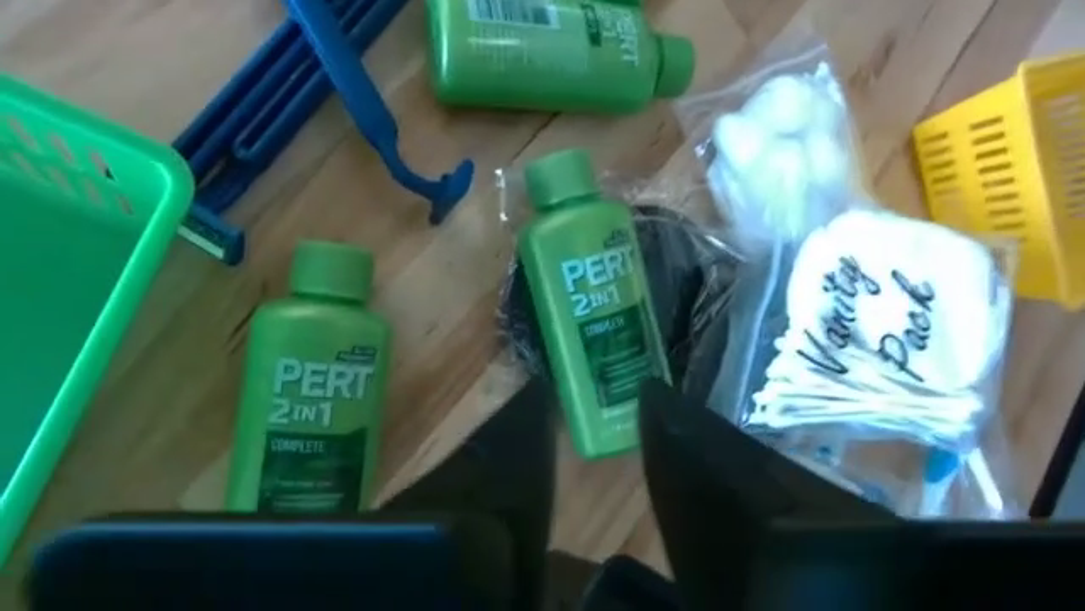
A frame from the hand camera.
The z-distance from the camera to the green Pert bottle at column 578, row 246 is 174 mm.
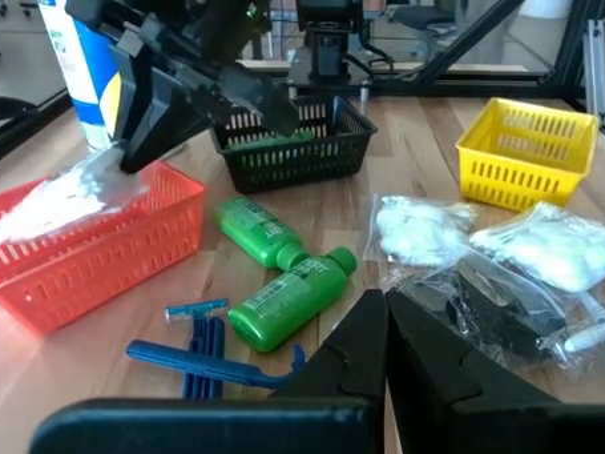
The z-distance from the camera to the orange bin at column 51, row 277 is 261 mm.
